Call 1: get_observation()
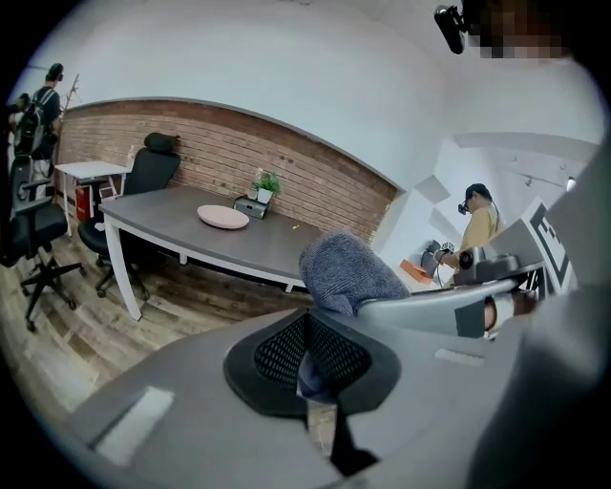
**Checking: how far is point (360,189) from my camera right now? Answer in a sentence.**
The depth is 48.9 inches.

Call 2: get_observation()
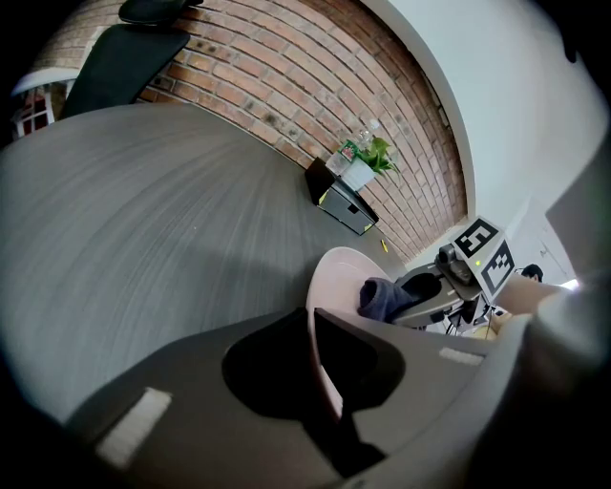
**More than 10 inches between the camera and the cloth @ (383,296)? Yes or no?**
No.

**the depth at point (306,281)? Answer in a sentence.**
I'd estimate 6.5 inches.

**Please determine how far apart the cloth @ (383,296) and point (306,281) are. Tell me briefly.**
Around 4.1 inches, point to point.

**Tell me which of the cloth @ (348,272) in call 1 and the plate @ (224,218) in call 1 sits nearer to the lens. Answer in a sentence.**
The cloth is nearer the lens.

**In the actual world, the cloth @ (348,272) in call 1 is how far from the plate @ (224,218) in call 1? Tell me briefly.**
About 28.5 inches, straight-line.

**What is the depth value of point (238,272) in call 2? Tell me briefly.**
4.6 inches.

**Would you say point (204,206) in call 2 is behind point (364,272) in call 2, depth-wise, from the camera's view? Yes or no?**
No.

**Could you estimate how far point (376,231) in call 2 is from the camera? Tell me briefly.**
Depth: 29.4 inches.

